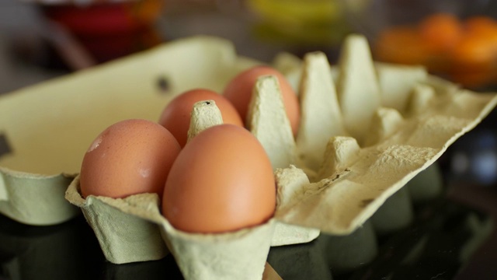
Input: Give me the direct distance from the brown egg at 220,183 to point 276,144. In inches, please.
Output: My estimate is 3.4 inches.
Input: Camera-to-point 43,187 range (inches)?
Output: Roughly 16.2 inches.
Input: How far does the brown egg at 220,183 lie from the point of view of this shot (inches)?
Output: The camera is 13.3 inches from the brown egg at 220,183.
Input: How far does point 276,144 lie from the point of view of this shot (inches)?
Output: Around 16.5 inches.
